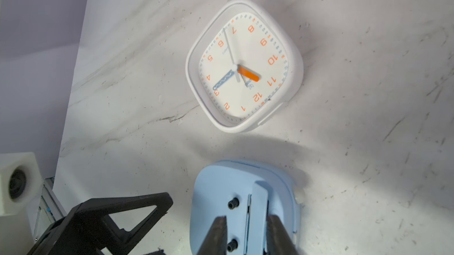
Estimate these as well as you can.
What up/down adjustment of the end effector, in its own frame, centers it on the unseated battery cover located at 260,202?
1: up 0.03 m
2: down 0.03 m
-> 2
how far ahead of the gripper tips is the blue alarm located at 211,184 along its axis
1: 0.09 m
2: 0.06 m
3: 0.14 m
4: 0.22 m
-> 2
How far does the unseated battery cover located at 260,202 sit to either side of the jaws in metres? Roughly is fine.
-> right 0.01 m
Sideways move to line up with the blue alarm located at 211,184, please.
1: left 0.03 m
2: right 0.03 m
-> 1
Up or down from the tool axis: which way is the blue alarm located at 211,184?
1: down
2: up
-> 1
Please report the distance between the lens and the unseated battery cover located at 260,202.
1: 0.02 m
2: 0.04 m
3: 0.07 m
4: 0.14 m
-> 4
